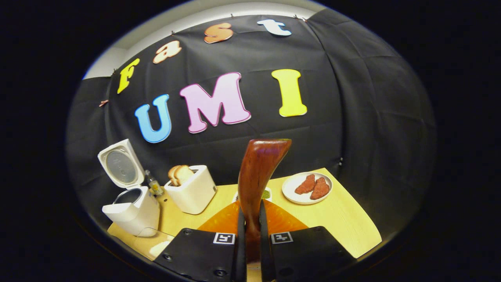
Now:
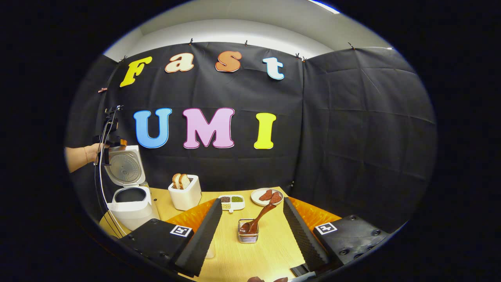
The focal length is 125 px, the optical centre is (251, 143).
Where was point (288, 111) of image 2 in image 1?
[313, 65]
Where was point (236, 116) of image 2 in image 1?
[244, 80]
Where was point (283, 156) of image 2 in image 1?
[324, 124]
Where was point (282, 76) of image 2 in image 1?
[289, 32]
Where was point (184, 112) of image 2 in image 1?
[182, 93]
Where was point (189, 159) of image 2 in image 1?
[200, 146]
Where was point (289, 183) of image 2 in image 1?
[337, 162]
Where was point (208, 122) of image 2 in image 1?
[210, 95]
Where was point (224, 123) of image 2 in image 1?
[231, 91]
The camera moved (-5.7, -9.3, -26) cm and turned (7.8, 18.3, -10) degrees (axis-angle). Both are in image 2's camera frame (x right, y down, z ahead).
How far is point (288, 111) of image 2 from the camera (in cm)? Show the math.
Same point in image 1: (313, 65)
Lens distortion: too large to triangulate
Estimated depth ≈ 95.9 cm
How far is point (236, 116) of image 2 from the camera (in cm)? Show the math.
Same point in image 1: (244, 80)
Lens distortion: too large to triangulate
Estimated depth ≈ 85.1 cm
